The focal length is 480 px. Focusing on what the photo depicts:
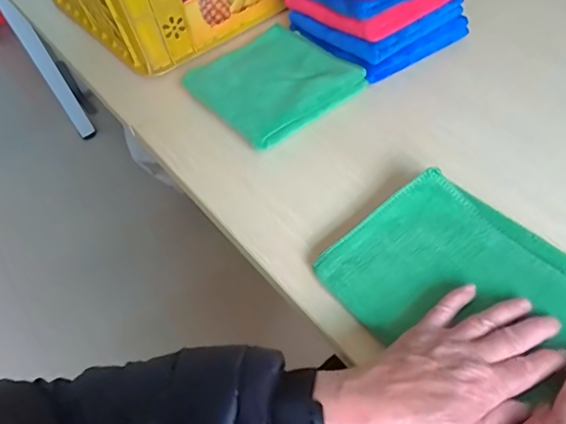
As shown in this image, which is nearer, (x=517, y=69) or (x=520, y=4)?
(x=517, y=69)

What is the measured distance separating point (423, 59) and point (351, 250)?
33.4 cm

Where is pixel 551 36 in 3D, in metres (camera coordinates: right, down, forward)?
(0.344, -0.225, 0.605)

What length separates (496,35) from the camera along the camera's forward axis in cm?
62.5

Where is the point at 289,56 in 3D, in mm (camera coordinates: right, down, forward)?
(9, -205, 638)

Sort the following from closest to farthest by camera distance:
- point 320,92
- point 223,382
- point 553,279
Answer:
point 223,382 < point 553,279 < point 320,92

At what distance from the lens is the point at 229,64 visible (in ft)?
2.12

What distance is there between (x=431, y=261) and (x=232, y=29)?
1.694 feet

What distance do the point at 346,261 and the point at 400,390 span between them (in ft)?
0.45

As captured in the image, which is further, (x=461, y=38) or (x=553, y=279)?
(x=461, y=38)

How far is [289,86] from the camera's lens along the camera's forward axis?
0.59 metres

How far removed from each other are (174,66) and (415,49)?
338mm

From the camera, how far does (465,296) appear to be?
0.37 metres

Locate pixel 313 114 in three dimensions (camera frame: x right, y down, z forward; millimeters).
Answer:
(37, -116, 572)

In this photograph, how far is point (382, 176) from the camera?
49.9cm

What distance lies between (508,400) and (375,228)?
7.01 inches

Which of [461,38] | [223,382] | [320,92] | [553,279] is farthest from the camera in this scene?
[461,38]

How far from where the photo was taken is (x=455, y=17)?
2.087 ft

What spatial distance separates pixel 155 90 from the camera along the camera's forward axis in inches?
28.99

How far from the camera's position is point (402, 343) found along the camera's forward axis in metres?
0.34

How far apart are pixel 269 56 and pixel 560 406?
1.713ft

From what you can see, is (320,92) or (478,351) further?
(320,92)

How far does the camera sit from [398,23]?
23.44 inches
